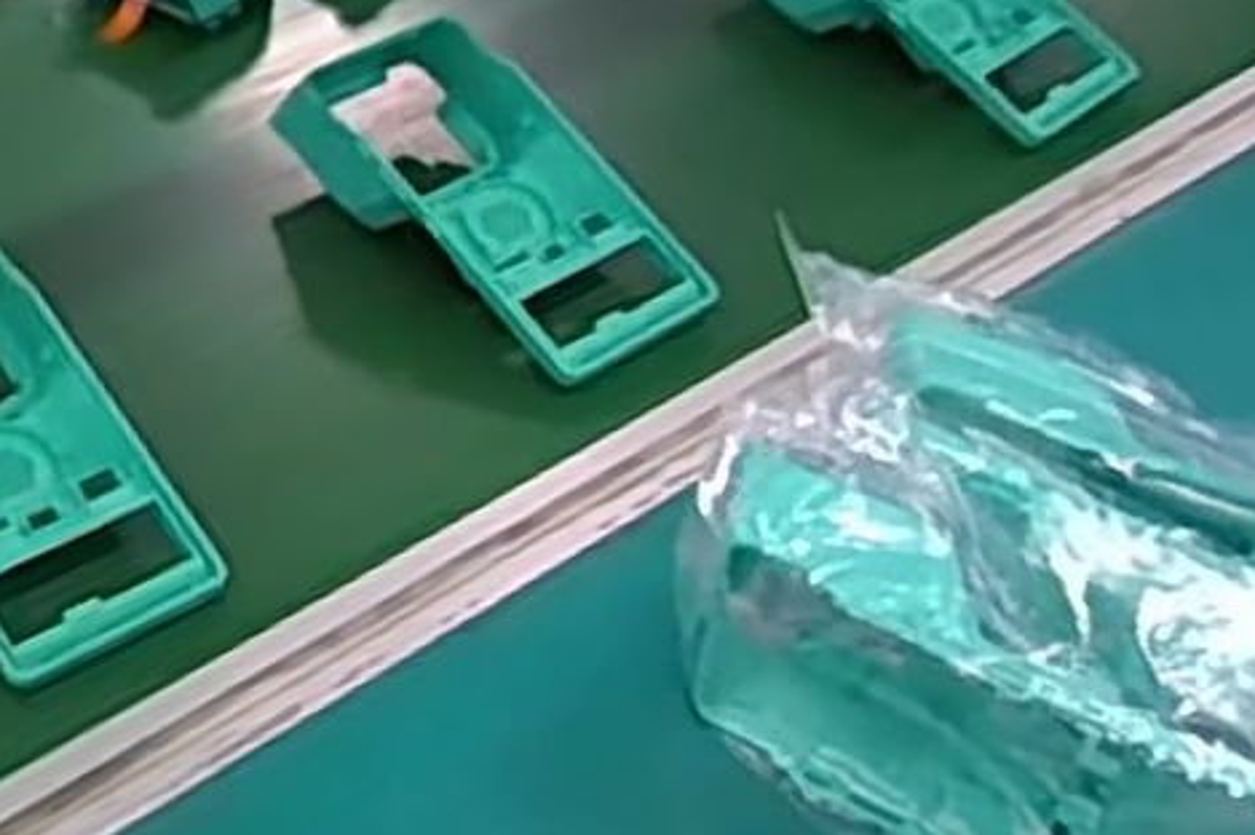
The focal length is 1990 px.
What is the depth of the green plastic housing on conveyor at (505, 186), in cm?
77.0
